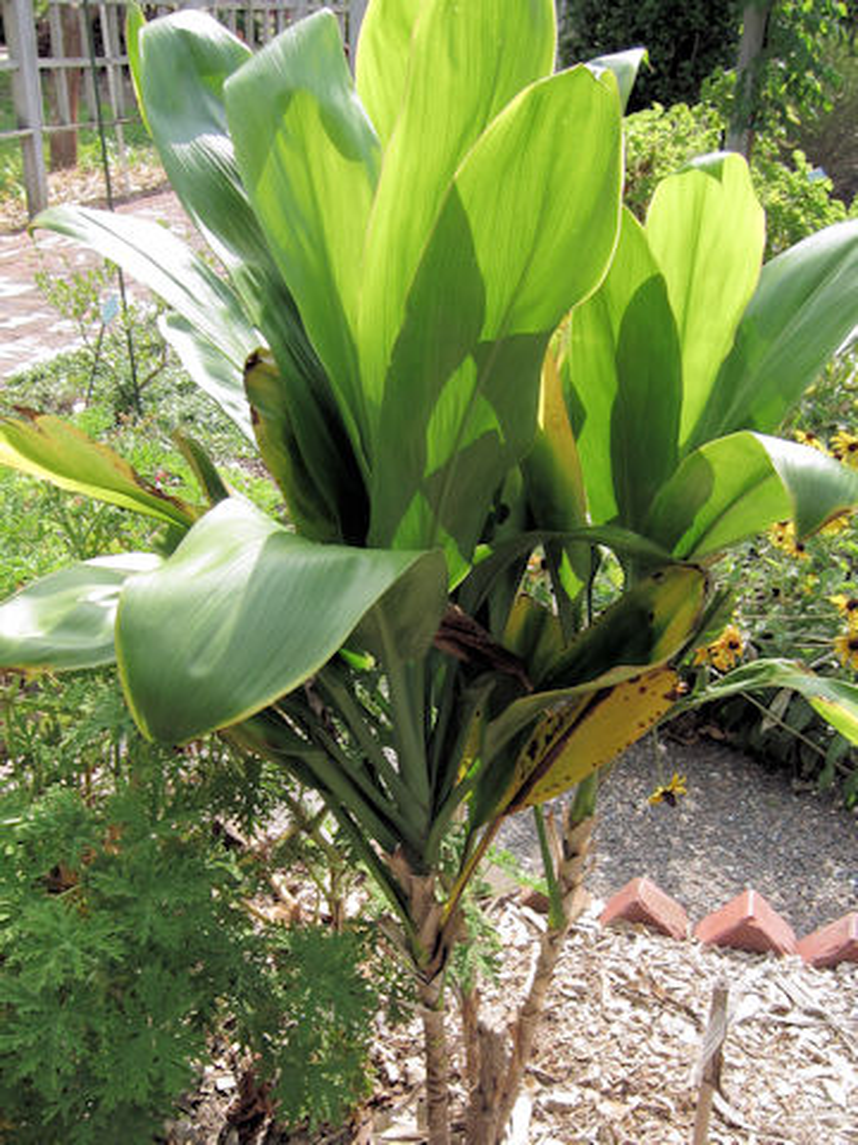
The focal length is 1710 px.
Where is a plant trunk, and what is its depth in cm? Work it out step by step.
Pixel: (546, 962)
Edge pixels: (496, 1139), (589, 817)
Size in pixels = sqrt((589 - 496)^2 + (1139 - 817)^2) = 335 px
Real size: about 32.5 cm
Depth = focal length * real size / size in pixels = 1710 * 32.5 / 335 = 165.9 cm
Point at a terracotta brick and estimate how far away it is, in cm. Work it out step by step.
Pixel: (747, 926)
Edge pixels: (699, 921), (794, 933)
Size in pixels = sqrt((794 - 699)^2 + (933 - 921)^2) = 96 px
Real size: about 13.5 cm
Depth = focal length * real size / size in pixels = 1710 * 13.5 / 96 = 240.5 cm
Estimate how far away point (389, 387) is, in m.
1.235
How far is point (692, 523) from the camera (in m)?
1.404
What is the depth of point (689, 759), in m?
3.098
